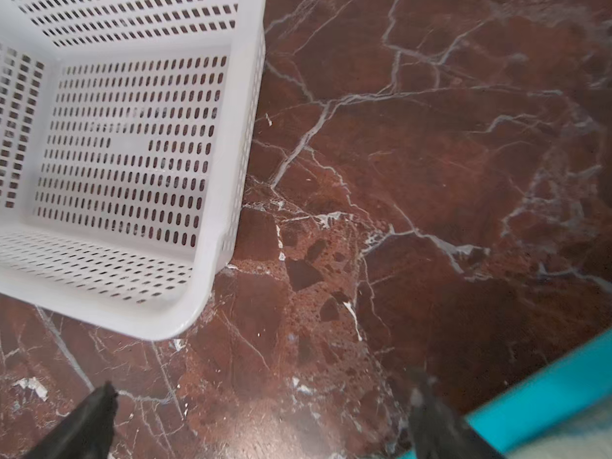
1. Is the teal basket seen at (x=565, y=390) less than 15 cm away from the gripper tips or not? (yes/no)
yes
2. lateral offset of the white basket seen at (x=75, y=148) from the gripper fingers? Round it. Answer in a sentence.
Compared with the fingertips, the white basket seen at (x=75, y=148) sits off to the side by 20 cm to the left.
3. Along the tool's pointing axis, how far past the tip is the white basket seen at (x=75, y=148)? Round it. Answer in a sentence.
The gripper's remaining advance to be level with the white basket seen at (x=75, y=148) is 30 cm.
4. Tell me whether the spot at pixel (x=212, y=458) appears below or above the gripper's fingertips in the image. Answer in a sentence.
In the image, the spot at pixel (x=212, y=458) is below the gripper's fingertips.
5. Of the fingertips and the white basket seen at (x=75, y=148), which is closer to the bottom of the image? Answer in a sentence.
The fingertips are nearer the bottom of the image than the white basket seen at (x=75, y=148).
